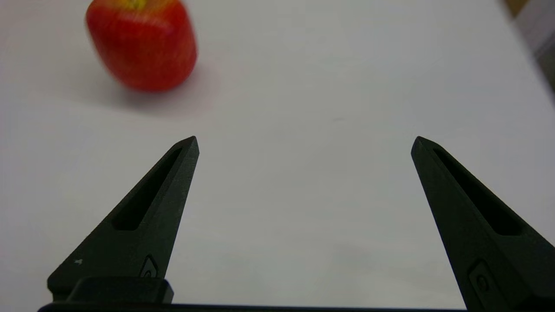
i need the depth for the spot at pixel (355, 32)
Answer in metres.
0.335 metres
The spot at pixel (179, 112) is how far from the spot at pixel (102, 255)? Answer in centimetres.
18.0 centimetres
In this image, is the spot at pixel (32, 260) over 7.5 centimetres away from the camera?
yes
